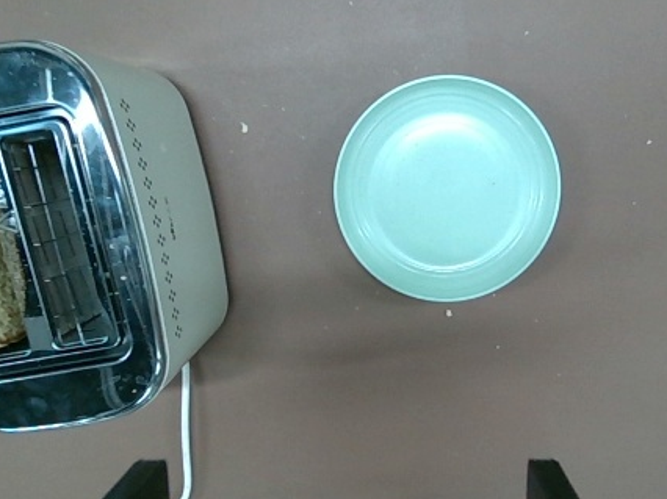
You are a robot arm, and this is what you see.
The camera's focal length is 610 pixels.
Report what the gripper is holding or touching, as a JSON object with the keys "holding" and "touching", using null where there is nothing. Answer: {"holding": null, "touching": null}
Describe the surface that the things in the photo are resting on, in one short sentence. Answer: They are on a plain, brownish-grey surface with a few small crumbs or specks on it.
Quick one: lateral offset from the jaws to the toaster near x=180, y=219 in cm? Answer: Left by 14.6 cm.
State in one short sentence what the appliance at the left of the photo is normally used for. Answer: It is normally used for toasting slices of bread.
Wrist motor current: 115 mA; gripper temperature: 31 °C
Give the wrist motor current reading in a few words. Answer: 115 mA
